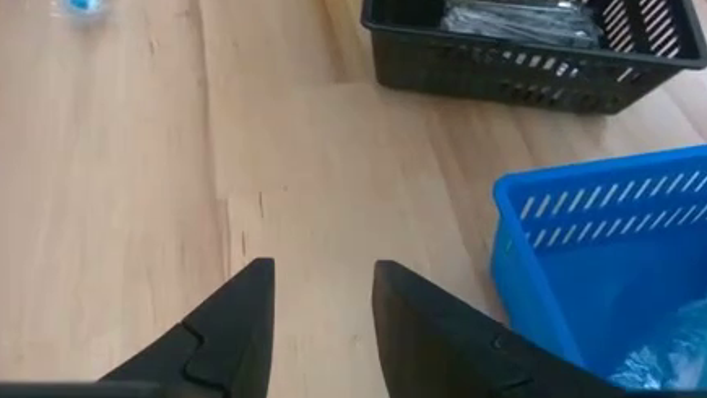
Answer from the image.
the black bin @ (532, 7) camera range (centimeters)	32.6
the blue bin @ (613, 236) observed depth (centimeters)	25.1
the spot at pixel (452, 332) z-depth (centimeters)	7.6
